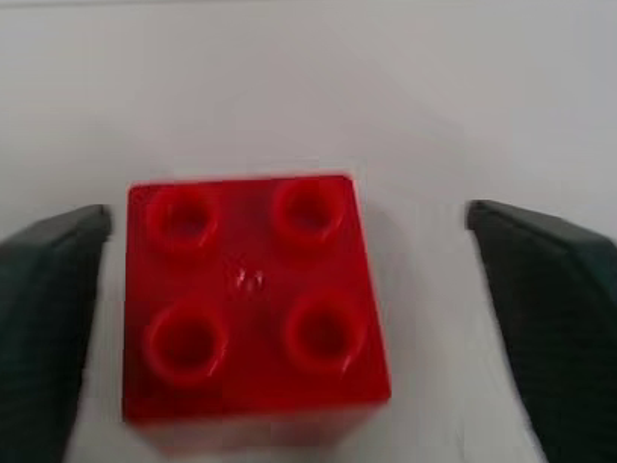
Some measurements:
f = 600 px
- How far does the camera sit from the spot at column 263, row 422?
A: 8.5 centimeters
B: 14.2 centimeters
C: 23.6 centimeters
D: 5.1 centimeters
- A
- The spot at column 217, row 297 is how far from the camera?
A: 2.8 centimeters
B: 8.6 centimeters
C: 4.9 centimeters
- B
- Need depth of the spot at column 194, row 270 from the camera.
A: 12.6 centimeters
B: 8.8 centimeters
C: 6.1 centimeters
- B
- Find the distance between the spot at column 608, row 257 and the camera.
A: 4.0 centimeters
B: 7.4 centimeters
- B
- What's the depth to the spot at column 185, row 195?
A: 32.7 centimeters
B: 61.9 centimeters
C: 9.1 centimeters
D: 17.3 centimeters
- C
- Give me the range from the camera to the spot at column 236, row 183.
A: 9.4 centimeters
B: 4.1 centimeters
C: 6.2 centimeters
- A
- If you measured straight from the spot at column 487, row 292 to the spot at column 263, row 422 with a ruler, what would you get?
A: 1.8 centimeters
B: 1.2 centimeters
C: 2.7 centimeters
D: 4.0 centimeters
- D
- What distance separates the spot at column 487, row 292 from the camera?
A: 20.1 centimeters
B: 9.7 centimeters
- B
